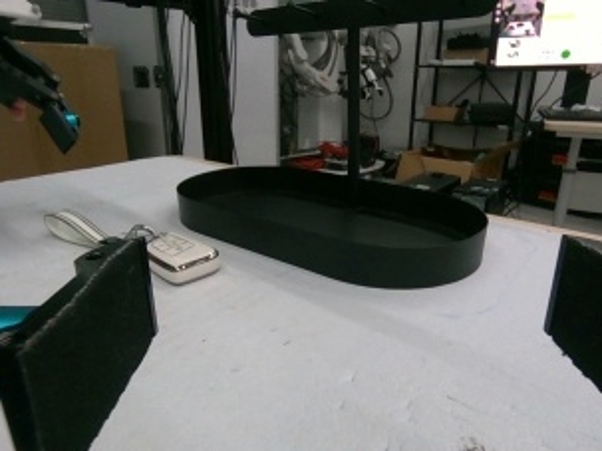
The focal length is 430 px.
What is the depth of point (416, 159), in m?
2.772
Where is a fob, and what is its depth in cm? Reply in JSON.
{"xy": [181, 259], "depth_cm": 29.3}
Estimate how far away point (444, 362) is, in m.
0.213
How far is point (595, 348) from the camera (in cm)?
7.6
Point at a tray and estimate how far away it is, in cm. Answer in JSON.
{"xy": [376, 233], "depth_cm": 38.0}
